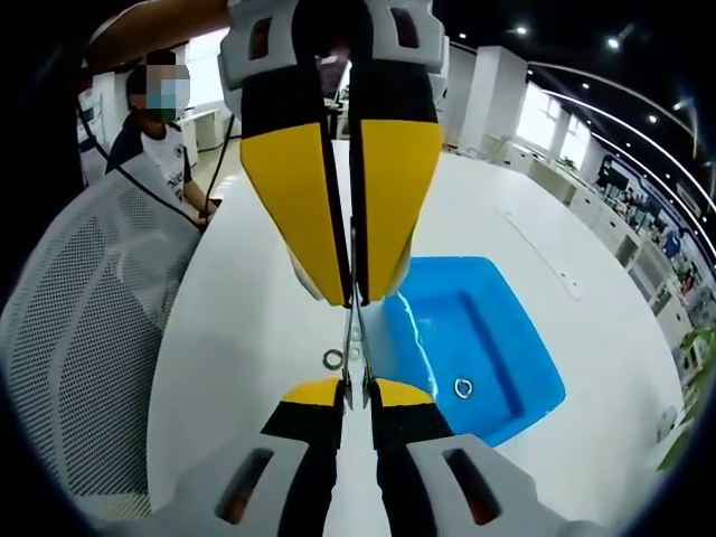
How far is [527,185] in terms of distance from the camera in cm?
74.5

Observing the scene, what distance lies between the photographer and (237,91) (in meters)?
0.05

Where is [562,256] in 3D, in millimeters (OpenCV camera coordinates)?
(434, -36, 370)

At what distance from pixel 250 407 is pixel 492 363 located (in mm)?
217

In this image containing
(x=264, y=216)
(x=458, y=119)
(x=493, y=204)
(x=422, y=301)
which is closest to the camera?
(x=422, y=301)

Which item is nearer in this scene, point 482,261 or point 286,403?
point 286,403

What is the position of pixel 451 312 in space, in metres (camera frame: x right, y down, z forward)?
(0.096, 0.041, 0.233)

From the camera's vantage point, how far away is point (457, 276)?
233 mm

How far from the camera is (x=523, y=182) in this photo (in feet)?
2.47

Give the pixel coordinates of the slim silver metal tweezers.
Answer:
(365, 335)

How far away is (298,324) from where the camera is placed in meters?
0.21

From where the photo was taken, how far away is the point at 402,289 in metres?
0.23

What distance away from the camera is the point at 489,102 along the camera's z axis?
102.61 inches

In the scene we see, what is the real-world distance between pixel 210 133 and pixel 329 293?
4422mm

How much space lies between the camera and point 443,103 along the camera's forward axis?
3.37 meters

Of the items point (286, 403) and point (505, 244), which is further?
point (505, 244)

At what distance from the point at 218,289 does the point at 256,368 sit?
0.10m

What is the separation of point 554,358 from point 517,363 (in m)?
0.09
